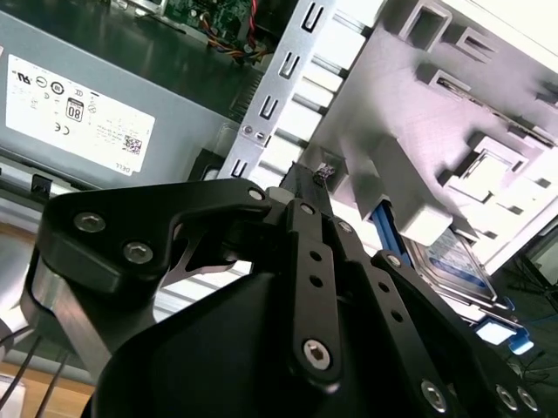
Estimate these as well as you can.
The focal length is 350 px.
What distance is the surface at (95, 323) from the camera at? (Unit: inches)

approximately 2.6 inches

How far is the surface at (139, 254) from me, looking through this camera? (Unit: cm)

approximately 7.3 centimetres

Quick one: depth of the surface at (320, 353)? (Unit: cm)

approximately 6.5 centimetres

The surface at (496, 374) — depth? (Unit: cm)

approximately 8.2 centimetres

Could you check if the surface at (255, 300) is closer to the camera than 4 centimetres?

no

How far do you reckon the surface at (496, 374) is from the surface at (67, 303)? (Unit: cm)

approximately 9.9 centimetres

